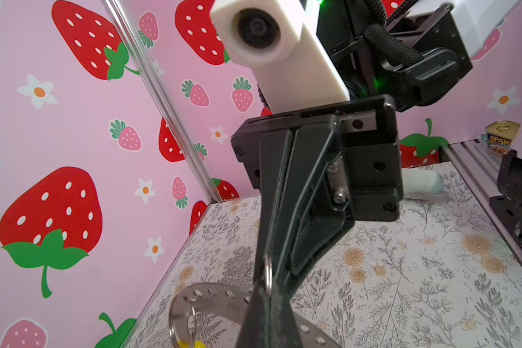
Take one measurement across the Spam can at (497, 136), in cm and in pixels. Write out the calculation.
Real size ≈ 7.0 cm
Opposite edges: (492, 150), (505, 120)
Apparent size = √((505 - 492)² + (150 - 120)²) = 33 px
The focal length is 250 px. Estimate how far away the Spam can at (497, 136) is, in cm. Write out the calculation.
Distance = focal length × real size / apparent size = 250 × 7.0 / 33 = 53.0 cm
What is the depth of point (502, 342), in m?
0.316
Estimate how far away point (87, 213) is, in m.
0.546
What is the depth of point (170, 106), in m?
0.802
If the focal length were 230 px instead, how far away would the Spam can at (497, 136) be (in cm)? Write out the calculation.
Distance = focal length × real size / apparent size = 230 × 7.0 / 33 = 48.8 cm
